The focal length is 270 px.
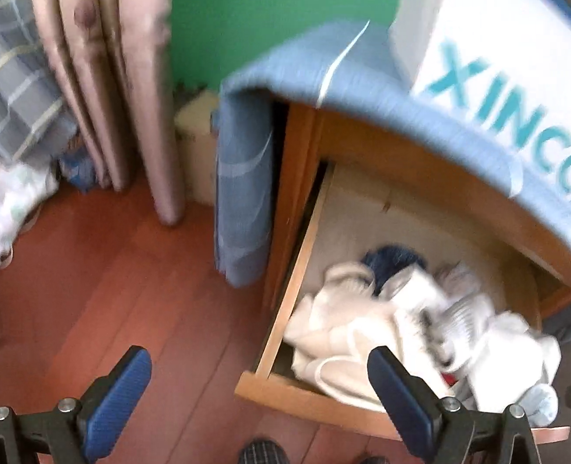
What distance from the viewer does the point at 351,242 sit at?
1.163ft

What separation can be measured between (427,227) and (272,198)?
26.4 cm

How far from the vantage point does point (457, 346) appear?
171 millimetres

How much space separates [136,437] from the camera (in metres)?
0.345

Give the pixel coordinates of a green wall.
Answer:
(262, 30)

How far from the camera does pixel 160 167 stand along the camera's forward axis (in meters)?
0.503

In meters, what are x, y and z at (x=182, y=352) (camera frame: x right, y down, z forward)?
(-0.204, 0.239, 0.472)

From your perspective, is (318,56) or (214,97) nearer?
(318,56)

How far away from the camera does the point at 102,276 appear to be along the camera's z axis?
53.9 centimetres

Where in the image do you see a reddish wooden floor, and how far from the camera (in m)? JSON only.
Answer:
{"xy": [109, 294], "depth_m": 0.515}

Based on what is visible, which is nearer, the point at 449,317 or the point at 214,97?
the point at 449,317

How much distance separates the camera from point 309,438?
402 millimetres

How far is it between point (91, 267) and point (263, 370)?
59.3 cm

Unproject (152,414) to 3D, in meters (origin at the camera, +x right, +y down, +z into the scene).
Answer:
(-0.250, 0.346, 0.383)

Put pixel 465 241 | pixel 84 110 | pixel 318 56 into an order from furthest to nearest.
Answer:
1. pixel 84 110
2. pixel 465 241
3. pixel 318 56

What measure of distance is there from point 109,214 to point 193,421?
1.938 ft

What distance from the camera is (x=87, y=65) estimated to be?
38.7cm

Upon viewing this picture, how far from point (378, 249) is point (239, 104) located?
0.826 ft

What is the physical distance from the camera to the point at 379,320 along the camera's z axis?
194 millimetres
